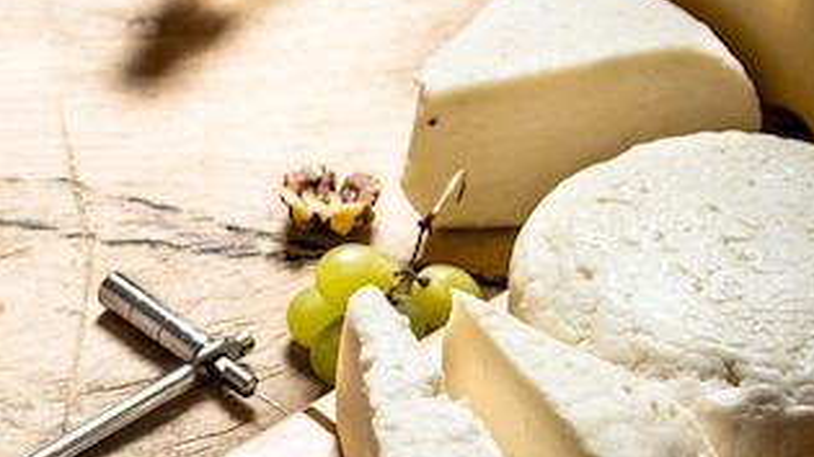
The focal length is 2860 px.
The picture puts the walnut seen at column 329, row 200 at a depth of 73.3 centimeters.
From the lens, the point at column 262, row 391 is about 69.8 centimeters away.
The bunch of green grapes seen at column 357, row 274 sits 68.4 centimeters from the camera.
